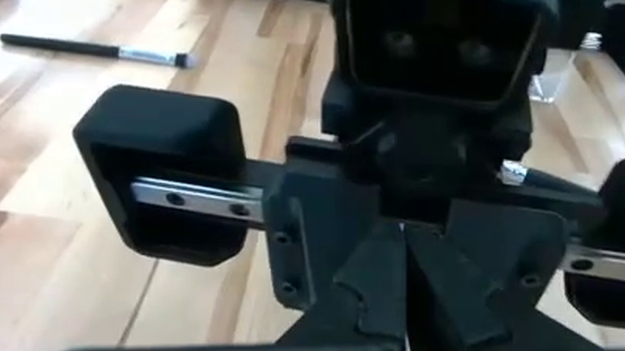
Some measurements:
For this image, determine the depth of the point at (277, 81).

38.6 centimeters

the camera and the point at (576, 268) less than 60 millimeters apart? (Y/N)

N

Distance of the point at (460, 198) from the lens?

13.0 centimeters

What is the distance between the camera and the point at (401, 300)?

7.1 centimeters

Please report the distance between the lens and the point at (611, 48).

49.7 centimeters

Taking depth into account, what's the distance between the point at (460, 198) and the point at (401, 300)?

6.6 centimeters

